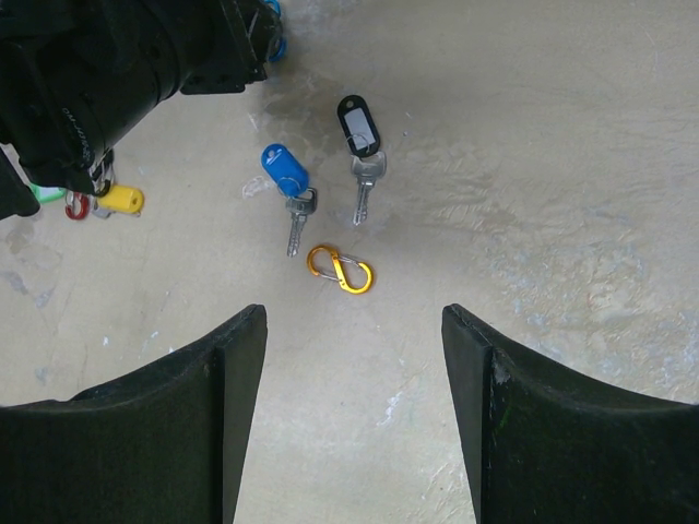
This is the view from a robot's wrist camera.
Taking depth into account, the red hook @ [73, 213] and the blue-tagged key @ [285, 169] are 8.6 inches apart.
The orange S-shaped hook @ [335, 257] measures 0.8 inches across.
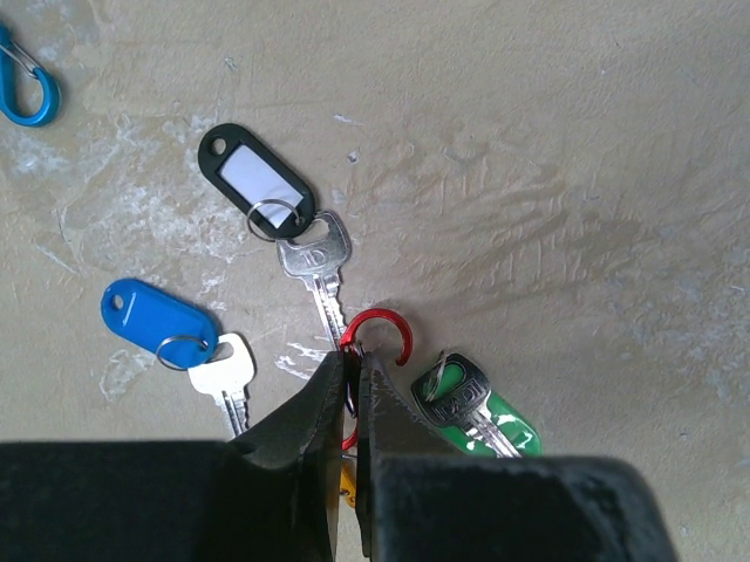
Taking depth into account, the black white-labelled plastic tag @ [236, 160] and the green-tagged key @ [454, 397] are 4.3 inches apart.
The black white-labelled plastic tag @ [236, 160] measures 0.9 inches across.
